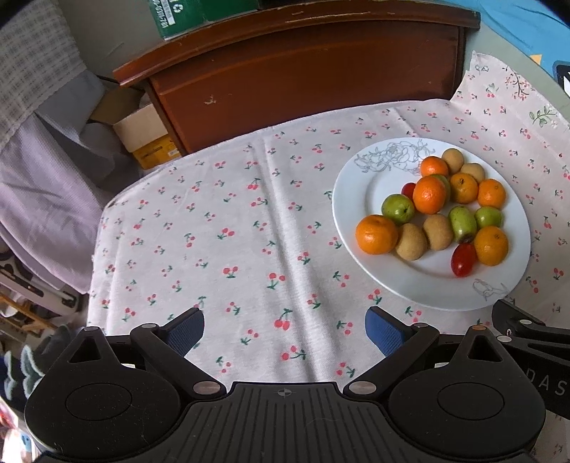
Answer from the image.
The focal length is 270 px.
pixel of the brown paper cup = not visible
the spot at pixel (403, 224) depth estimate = 0.195m
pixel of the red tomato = (463, 259)
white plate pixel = (420, 289)
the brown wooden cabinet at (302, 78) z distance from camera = 0.287m
